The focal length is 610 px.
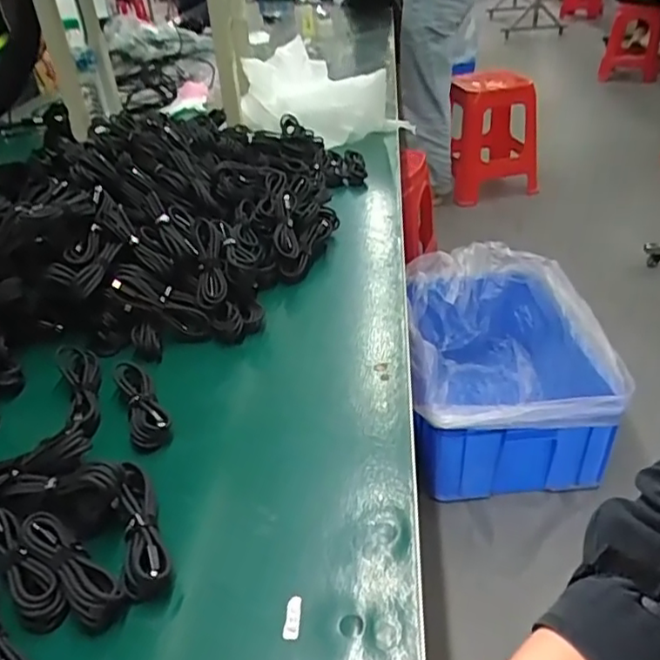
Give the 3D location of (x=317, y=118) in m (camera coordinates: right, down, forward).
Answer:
(-0.024, -0.397, 1.140)

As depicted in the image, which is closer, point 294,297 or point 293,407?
point 293,407

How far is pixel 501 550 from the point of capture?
4.191 ft

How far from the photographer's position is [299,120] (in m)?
1.053

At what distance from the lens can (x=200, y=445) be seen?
54.1 centimetres

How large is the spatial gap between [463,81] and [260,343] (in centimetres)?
175.0

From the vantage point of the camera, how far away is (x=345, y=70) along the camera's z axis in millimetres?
1685

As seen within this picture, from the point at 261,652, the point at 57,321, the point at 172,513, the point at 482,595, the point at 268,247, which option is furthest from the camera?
the point at 482,595

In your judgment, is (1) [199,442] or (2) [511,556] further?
(2) [511,556]

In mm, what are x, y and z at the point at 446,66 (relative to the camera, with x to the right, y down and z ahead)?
(389, -882, 2033)

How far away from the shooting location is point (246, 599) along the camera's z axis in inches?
16.77

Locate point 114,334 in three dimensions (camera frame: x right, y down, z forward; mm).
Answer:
(-240, 5, 676)

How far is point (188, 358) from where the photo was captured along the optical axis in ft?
2.154

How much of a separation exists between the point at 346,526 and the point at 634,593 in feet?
0.686

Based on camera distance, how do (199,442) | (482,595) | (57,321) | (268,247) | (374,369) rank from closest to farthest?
(199,442) → (374,369) → (57,321) → (268,247) → (482,595)

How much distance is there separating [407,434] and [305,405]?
0.349 ft

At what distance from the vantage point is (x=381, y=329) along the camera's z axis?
65.7 centimetres

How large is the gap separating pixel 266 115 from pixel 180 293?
57.9 centimetres

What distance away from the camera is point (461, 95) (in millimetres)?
2126

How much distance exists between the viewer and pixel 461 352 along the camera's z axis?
1719mm

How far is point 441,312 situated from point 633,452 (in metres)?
0.693

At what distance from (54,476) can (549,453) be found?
108.2 cm

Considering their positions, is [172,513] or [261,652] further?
[172,513]
